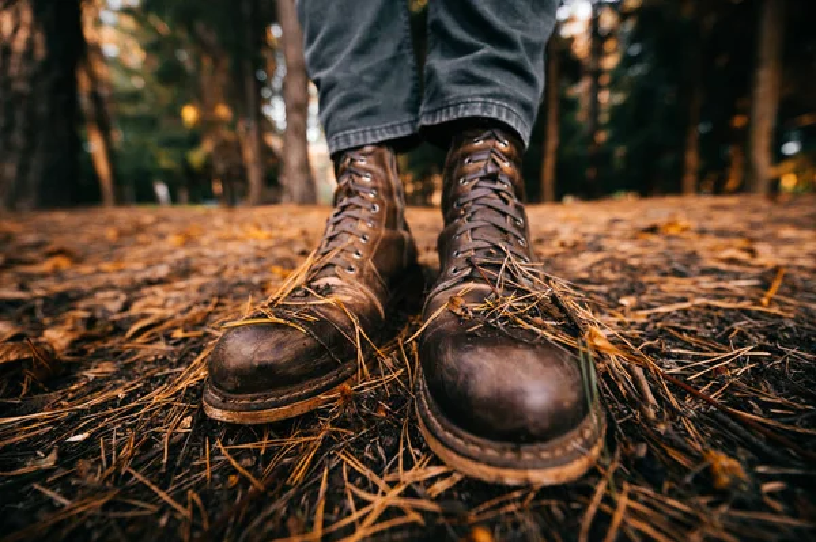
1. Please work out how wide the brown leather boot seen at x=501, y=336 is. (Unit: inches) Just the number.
4.1
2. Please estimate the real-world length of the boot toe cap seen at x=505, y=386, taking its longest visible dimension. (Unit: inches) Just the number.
4.1
